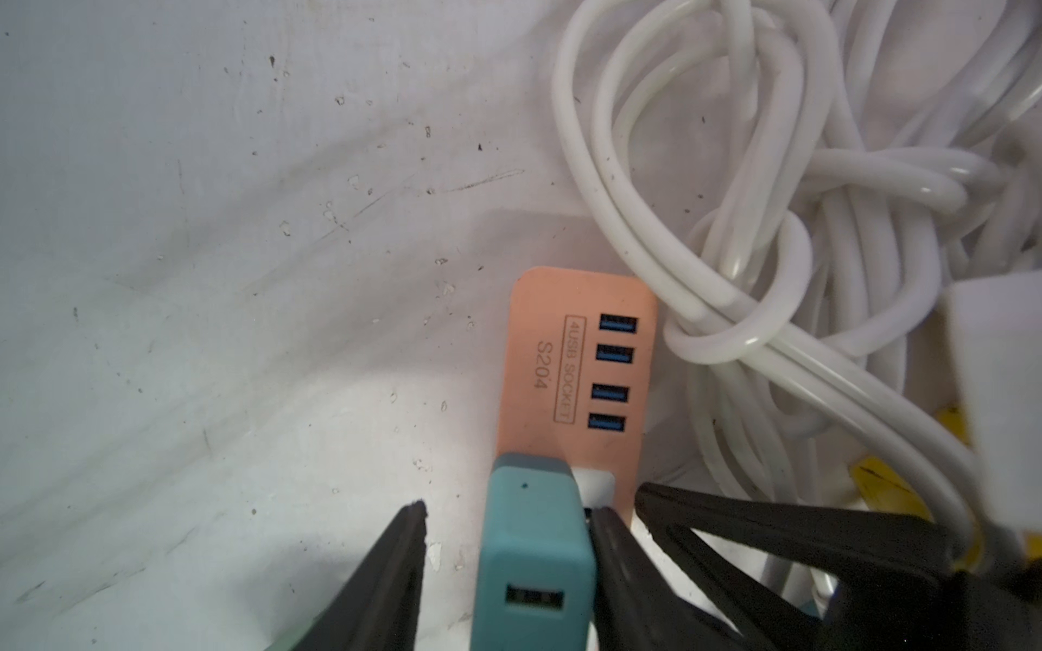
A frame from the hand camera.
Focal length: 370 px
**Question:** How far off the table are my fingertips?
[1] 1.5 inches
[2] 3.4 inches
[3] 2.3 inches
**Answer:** [3]

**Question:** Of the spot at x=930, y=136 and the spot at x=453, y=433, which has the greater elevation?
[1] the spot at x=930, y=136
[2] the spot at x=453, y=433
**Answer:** [1]

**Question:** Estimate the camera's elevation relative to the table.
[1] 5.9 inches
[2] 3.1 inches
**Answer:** [1]

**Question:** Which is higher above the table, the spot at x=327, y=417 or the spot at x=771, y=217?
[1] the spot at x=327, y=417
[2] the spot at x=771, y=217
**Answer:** [2]

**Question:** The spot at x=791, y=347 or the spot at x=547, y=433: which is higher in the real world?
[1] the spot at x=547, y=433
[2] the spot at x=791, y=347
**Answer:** [2]

